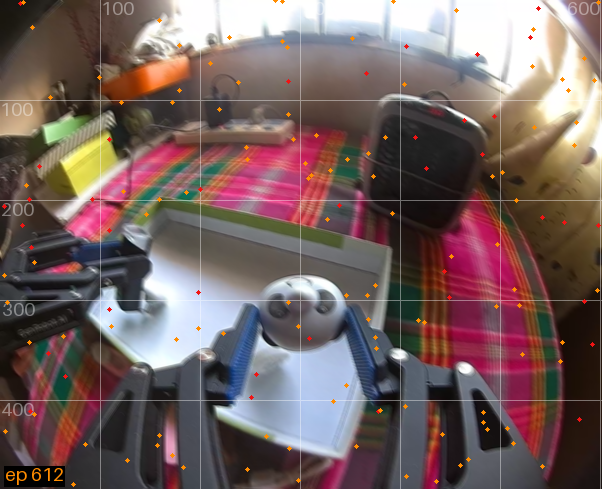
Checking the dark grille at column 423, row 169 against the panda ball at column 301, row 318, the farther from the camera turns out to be the dark grille.
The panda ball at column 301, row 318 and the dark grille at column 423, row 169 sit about 0.172 m from each other.
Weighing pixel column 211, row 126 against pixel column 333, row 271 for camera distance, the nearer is pixel column 333, row 271.
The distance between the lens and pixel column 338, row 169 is 0.317 m.
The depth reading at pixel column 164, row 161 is 0.367 m.
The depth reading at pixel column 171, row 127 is 0.513 m.
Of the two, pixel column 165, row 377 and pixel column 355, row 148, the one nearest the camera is pixel column 165, row 377.
